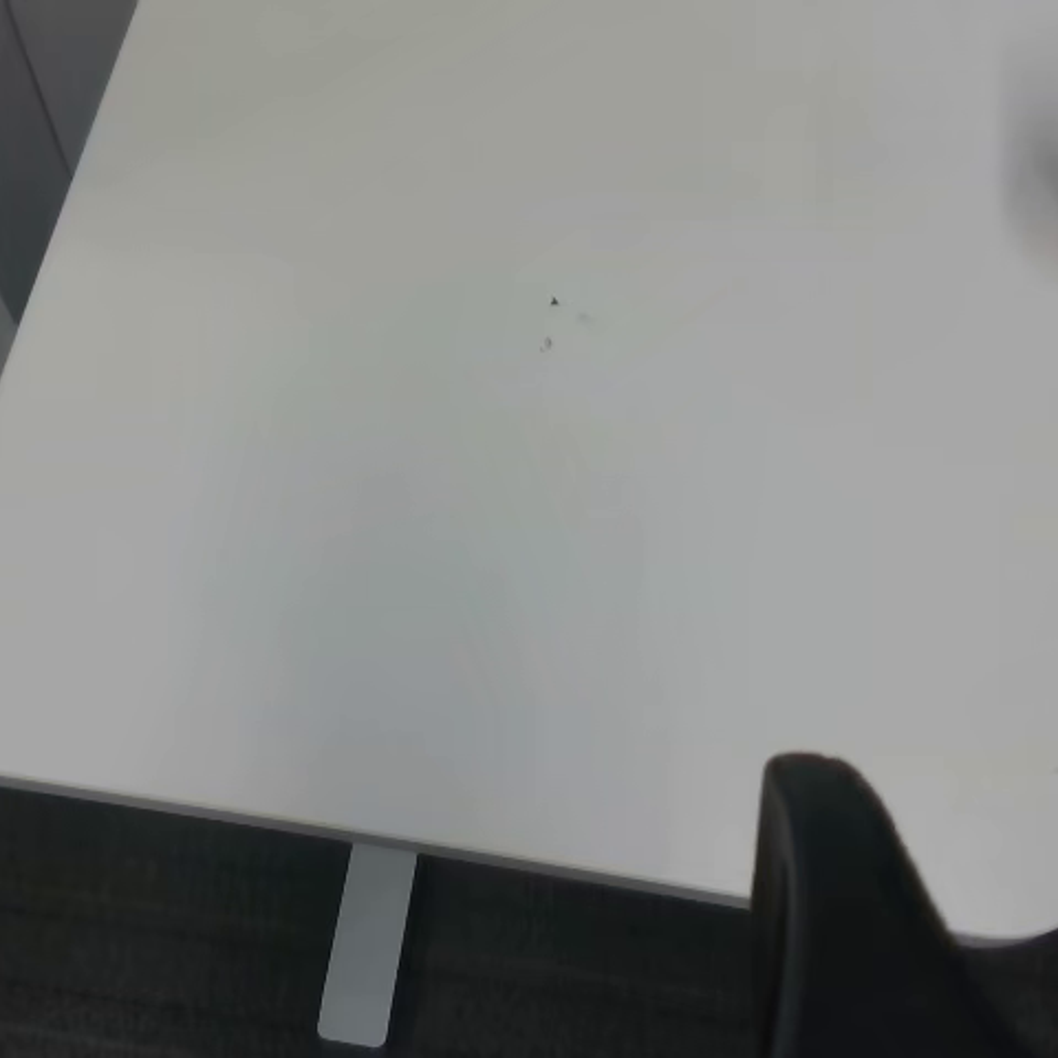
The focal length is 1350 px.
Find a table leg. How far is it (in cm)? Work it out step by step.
Position in the image: (358, 990)
Edge pixels: (334, 940), (399, 951)
Span in pixels = sqrt((399 - 334)^2 + (951 - 940)^2) = 66 px
Physical span: about 6.6 cm
Depth = focal length * physical span / span in pixels = 1350 * 6.6 / 66 = 135.0 cm
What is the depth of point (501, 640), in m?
0.51
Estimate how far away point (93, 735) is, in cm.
49.4
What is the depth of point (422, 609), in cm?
51.3
